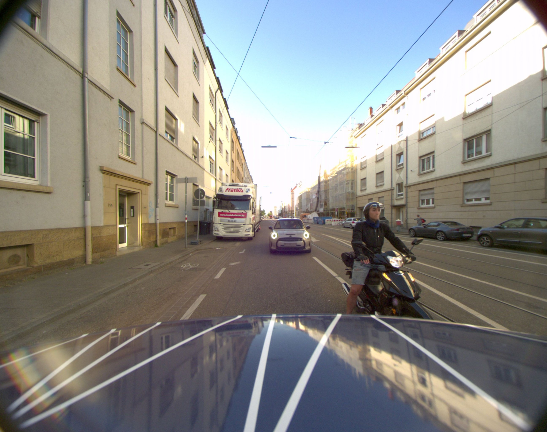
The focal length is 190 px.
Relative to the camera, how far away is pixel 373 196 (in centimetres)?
2630

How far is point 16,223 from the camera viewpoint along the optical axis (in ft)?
13.3

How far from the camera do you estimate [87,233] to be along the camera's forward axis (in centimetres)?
553

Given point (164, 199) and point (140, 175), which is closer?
point (140, 175)

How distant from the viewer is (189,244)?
32.2 feet

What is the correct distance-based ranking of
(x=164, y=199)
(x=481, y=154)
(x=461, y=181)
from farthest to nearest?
(x=461, y=181) > (x=481, y=154) > (x=164, y=199)

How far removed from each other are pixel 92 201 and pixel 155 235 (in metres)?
3.41

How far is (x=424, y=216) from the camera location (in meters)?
17.9

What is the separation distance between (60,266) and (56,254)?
318 millimetres

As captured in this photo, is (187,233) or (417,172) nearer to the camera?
(187,233)

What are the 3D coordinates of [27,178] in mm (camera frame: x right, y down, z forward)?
(-5884, -934, 4573)

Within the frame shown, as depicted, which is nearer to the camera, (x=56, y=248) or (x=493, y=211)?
(x=56, y=248)

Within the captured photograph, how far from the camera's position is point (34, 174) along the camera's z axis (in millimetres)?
4521

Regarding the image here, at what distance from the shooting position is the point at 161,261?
6.74 meters

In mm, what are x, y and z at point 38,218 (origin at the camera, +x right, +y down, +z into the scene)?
(-5458, -3, 4432)

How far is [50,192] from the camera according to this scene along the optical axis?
4.69 meters

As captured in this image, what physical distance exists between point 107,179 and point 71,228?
1.93 meters

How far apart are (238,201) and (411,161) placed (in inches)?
728

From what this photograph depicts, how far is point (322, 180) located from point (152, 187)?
129 feet

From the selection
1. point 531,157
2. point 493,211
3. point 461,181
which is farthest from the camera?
point 461,181

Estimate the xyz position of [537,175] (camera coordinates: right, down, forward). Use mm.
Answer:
(14283, -2298, 10422)

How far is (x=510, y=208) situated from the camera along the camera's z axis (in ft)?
38.0

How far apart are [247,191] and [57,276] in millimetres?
8572
